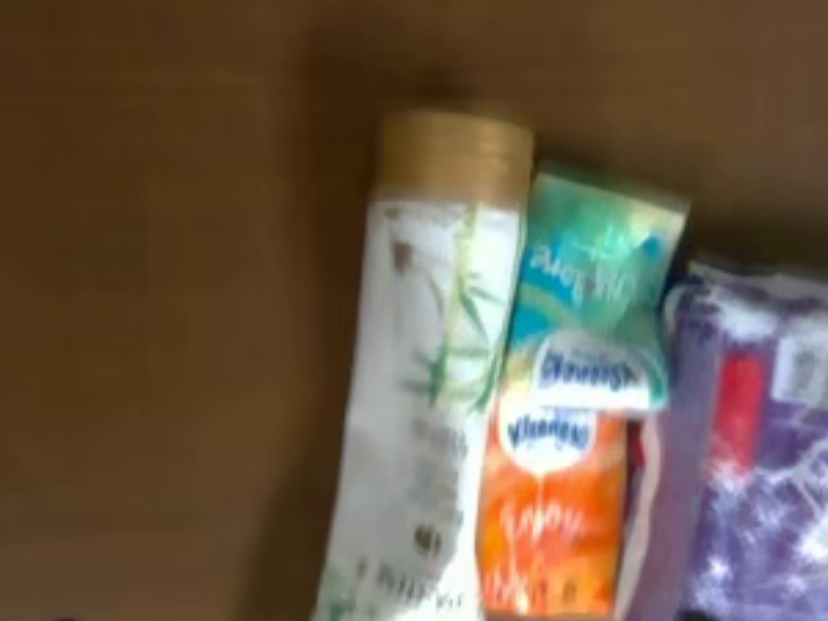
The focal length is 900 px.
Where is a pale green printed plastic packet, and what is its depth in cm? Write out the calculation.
Location: (600, 235)
Endpoints: (582, 406), (612, 193)
Apparent size = sqrt((612 - 582)^2 + (406 - 193)^2) = 215 px
Real size: about 6.8 cm
Depth = focal length * real size / apparent size = 900 * 6.8 / 215 = 28.5 cm
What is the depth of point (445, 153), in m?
0.26
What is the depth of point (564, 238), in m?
0.28
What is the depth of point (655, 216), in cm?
28.1
